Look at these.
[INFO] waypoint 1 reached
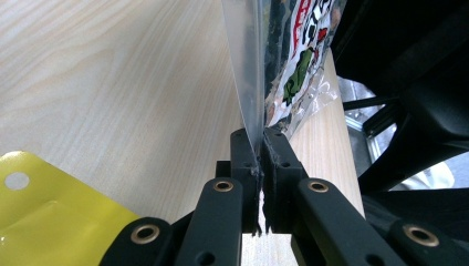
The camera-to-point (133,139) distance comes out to 155 millimetres.
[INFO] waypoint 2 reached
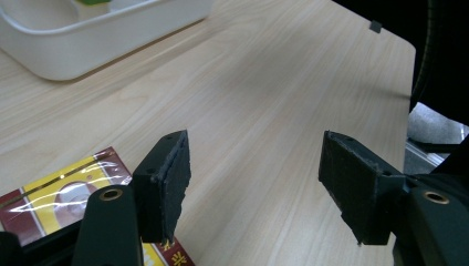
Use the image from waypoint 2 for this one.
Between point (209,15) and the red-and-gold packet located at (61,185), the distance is 273 millimetres.
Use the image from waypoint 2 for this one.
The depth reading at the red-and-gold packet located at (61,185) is 128 millimetres.
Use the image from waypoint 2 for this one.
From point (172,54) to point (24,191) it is 176 millimetres.
